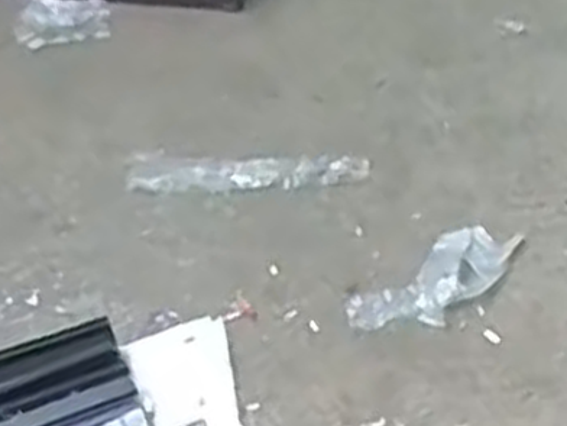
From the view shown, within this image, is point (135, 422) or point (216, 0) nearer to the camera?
point (135, 422)

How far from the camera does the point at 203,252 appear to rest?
3.922 ft

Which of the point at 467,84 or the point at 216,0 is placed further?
the point at 216,0

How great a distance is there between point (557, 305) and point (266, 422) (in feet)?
0.997

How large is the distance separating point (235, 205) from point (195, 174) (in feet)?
0.211

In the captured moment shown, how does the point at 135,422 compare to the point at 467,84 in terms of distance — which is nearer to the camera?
the point at 135,422

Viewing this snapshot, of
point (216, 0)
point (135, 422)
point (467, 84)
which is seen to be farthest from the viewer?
point (216, 0)

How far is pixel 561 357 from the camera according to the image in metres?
1.029

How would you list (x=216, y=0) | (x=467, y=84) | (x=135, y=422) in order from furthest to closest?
(x=216, y=0) → (x=467, y=84) → (x=135, y=422)

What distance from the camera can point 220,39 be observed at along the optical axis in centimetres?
150.0

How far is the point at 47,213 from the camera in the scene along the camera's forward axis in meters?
1.192

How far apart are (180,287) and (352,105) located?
36.4cm

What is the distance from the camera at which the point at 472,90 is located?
1.360 meters

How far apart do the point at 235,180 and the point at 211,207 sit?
4.3 centimetres

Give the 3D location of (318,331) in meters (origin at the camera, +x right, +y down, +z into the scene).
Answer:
(0.035, 0.115, 1.093)

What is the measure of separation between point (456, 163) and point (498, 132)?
6.8 cm

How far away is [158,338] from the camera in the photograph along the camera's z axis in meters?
1.101

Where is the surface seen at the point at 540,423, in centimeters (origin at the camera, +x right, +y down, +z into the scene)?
(22.9, 18.8, 97.8)

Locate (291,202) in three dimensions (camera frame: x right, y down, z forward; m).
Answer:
(0.010, -0.011, 1.251)

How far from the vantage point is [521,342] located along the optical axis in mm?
1055

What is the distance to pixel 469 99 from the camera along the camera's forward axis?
1353 millimetres

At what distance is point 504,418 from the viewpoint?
0.988 m

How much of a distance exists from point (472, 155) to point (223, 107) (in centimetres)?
28.3
